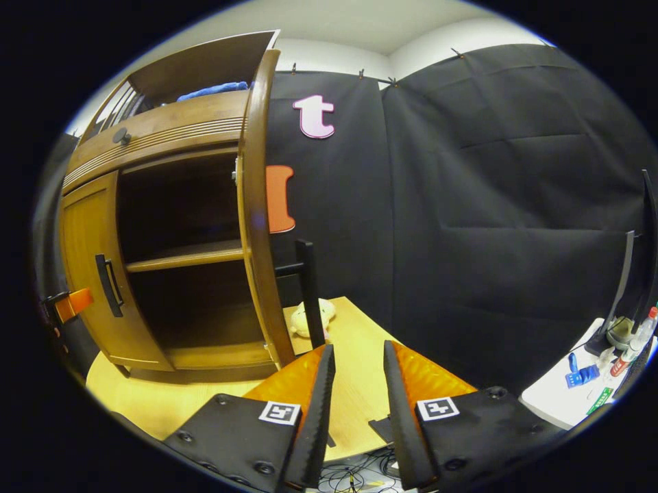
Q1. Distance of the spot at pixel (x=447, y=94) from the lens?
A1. 638 mm.

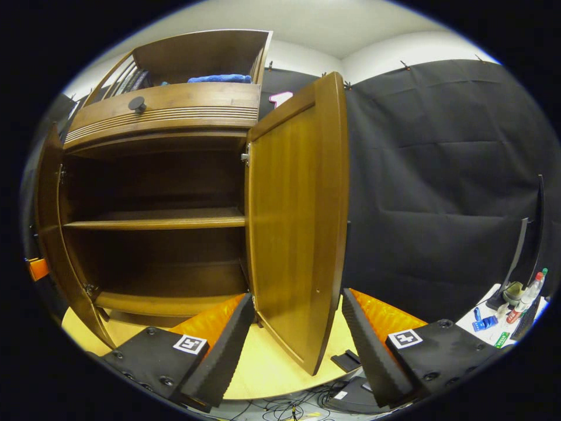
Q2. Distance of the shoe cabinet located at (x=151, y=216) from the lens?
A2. 442 mm.

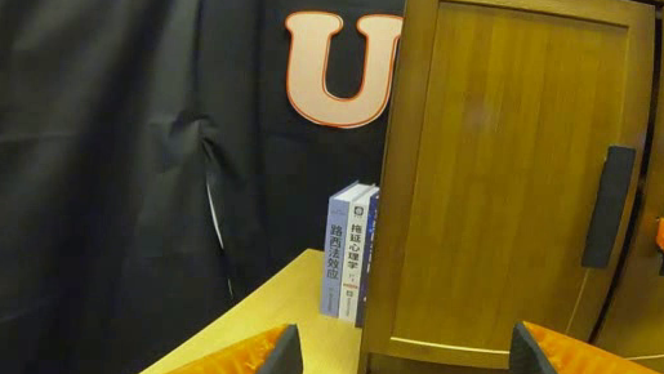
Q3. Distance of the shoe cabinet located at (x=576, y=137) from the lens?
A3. 368 mm.

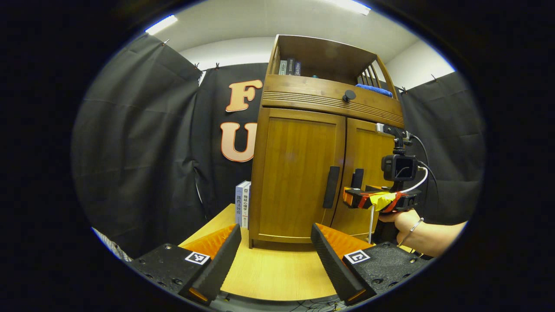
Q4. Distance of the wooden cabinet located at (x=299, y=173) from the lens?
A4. 408 mm.

